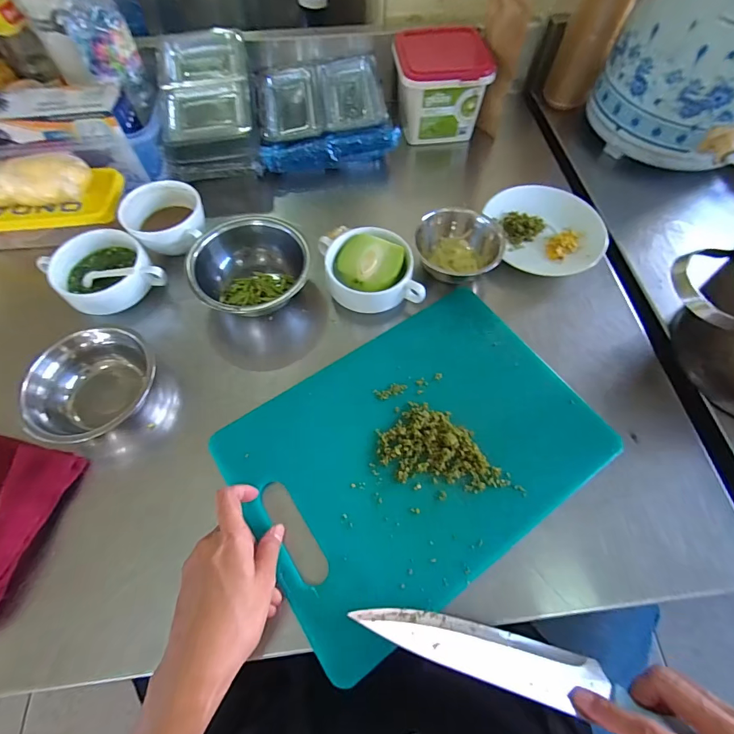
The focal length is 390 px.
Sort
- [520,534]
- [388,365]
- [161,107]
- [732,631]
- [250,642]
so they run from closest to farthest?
[250,642] < [520,534] < [388,365] < [161,107] < [732,631]

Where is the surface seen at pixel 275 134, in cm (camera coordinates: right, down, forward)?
(-13.4, -34.2, 57.6)

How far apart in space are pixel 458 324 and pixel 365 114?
0.365m

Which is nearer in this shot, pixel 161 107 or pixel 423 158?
pixel 161 107

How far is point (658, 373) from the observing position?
44.4cm

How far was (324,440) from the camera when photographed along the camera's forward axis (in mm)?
397

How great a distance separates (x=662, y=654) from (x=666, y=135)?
126.5 centimetres

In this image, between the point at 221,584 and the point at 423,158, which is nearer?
the point at 221,584

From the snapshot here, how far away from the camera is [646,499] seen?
0.385 metres

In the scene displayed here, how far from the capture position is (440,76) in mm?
543

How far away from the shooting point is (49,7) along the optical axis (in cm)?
47.1

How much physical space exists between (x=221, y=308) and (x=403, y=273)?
0.697ft

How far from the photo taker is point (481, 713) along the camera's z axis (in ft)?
1.099

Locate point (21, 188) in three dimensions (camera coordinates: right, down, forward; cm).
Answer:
(-42.5, -21.9, 48.2)

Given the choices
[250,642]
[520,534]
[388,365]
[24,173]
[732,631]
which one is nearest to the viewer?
[250,642]

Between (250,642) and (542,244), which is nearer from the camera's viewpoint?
(250,642)

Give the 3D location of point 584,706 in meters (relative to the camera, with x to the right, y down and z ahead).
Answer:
(0.153, 0.238, 0.275)

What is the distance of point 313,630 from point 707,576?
35.6 centimetres

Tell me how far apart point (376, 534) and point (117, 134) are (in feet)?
1.902

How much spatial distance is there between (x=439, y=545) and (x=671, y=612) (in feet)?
4.007

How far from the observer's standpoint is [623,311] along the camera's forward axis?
1.573 feet

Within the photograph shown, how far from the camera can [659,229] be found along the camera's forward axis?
534mm

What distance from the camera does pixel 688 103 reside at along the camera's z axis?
49.6cm
